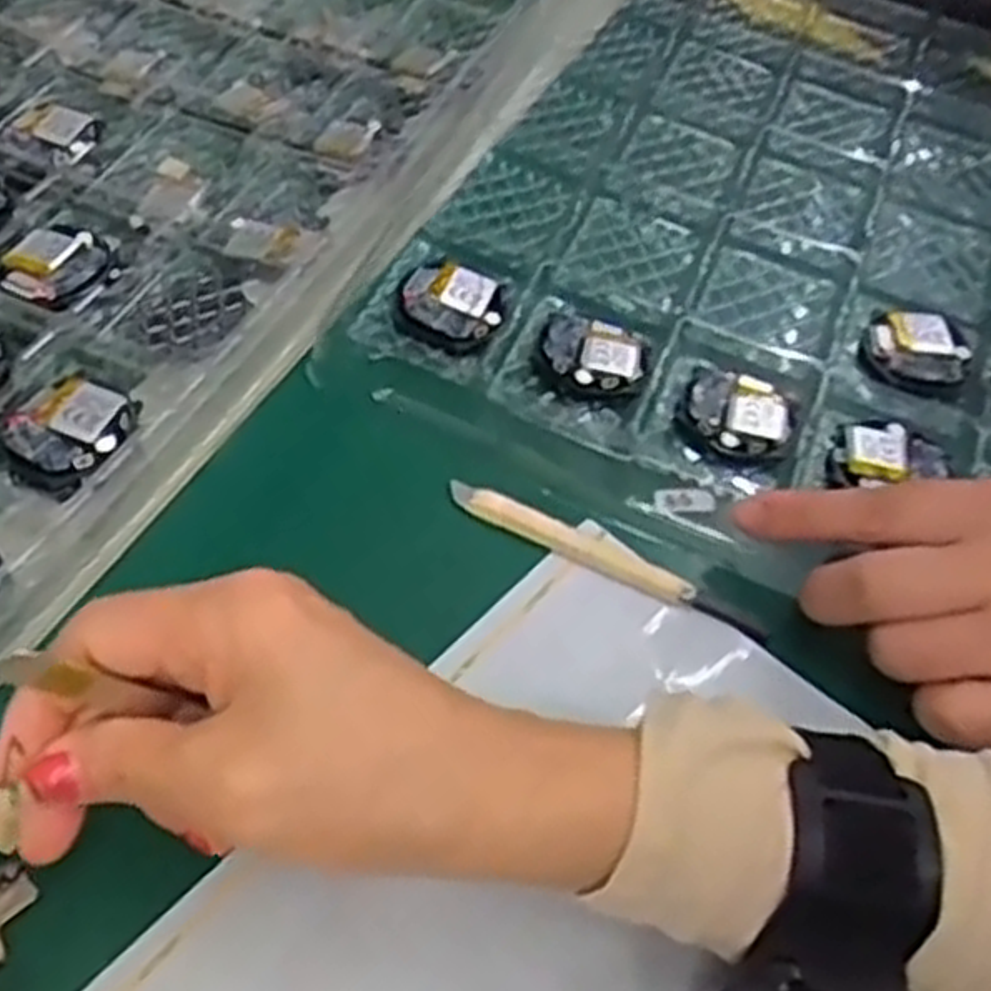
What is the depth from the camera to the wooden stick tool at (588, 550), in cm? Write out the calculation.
Edges: (449, 486), (695, 596)
True size across the line of sight ≈ 9.0 cm
Size in pixels = √((695 − 449)² + (596 − 486)²) = 269 px
Focal length ≈ 1180 px
Depth = focal length × true size ÷ size in pixels = 1180 × 9.0 ÷ 269 = 39.5 cm
